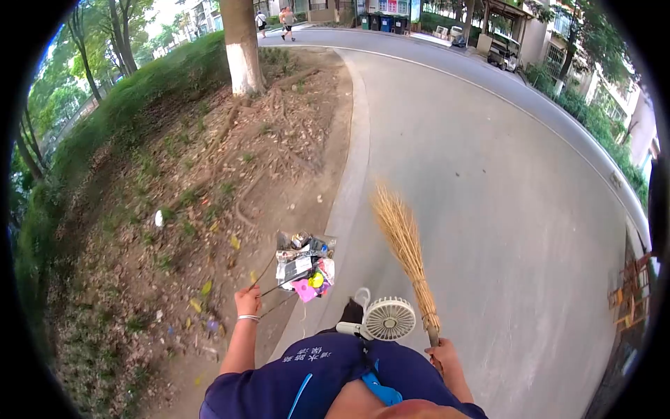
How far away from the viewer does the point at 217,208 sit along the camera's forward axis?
1.57 meters

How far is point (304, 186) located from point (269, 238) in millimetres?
563

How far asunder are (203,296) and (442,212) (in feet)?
6.53

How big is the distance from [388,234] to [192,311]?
1411 mm

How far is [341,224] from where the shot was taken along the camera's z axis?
5.547ft

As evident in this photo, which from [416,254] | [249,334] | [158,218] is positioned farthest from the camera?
[158,218]

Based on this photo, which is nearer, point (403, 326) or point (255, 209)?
point (403, 326)

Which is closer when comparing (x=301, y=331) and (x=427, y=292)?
(x=427, y=292)

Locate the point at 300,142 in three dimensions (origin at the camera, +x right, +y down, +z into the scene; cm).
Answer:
(-38.5, -68.0, 210.3)

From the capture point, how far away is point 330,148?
6.977 ft

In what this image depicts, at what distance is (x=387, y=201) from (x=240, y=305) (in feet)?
2.81

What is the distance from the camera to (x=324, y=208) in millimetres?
1807

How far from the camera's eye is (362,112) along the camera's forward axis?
2.50 metres

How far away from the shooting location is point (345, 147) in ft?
7.15

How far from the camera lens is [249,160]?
1.89 m

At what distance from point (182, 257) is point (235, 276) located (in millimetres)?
458

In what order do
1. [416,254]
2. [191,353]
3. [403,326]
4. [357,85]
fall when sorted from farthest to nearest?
[357,85]
[191,353]
[416,254]
[403,326]

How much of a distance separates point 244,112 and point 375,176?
5.940 feet

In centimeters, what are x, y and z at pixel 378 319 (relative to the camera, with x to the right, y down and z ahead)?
(6.8, 18.7, 32.8)

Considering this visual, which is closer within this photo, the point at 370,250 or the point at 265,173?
the point at 370,250

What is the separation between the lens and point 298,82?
9.200 ft

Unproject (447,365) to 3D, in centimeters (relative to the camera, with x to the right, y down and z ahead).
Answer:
(30.0, 43.0, 41.9)

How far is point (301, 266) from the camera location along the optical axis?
35.12 inches
